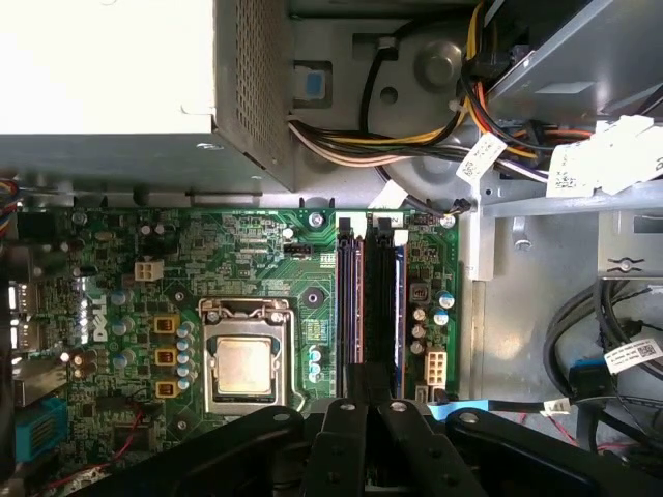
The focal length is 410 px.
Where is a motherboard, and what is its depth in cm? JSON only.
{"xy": [171, 321], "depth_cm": 22.6}
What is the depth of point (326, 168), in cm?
23.4
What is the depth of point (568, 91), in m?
0.169
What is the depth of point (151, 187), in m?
0.214
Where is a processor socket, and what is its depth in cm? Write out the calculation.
Position in the image: (247, 331)
Edges: (204, 356), (290, 356)
Apparent size = 290 - 204 = 86 px
Real size ≈ 4.8 cm
Depth = focal length * real size / apparent size = 410 * 4.8 / 86 = 22.9 cm
